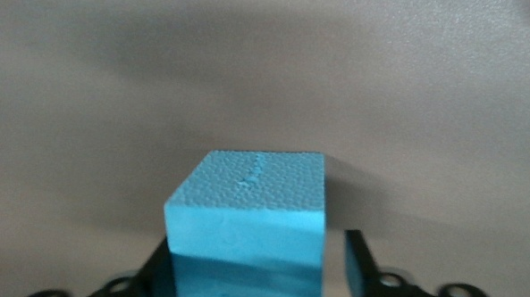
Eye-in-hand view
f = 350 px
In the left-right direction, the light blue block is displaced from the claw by 0.5 centimeters left.
